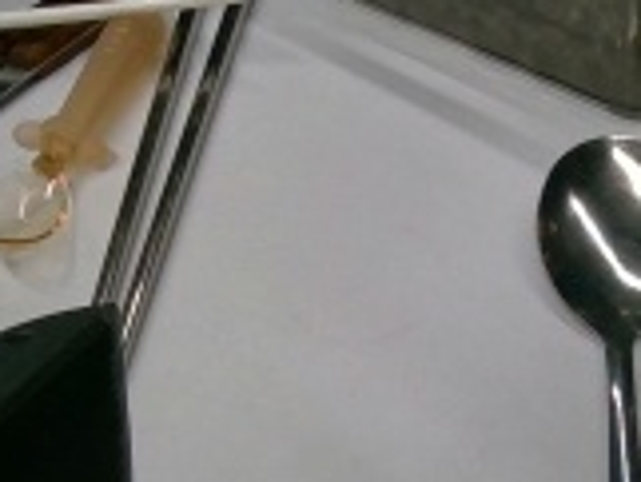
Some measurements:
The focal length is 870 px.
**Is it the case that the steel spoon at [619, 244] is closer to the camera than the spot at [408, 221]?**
Yes

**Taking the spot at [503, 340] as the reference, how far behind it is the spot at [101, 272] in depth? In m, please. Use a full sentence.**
The depth gap between the spot at [503, 340] and the farther spot at [101, 272] is 0.046 meters.

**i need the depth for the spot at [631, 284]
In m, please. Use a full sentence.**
Relative to the camera, the spot at [631, 284] sits at a depth of 0.183 meters.

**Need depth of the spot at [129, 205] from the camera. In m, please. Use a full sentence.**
The distance between the lens and the spot at [129, 205] is 0.251 meters.

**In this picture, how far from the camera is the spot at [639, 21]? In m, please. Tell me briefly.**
The spot at [639, 21] is at a depth of 0.214 meters.

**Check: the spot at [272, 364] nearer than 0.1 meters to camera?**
No

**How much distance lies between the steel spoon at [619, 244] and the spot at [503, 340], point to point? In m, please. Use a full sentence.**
The steel spoon at [619, 244] and the spot at [503, 340] are 0.034 meters apart.

